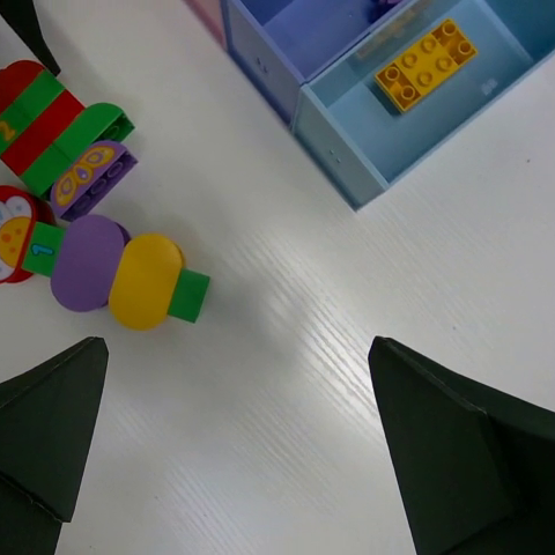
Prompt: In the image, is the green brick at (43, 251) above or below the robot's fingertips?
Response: above

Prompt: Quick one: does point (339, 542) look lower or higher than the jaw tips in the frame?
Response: lower

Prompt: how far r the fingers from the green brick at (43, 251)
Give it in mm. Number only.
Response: 189

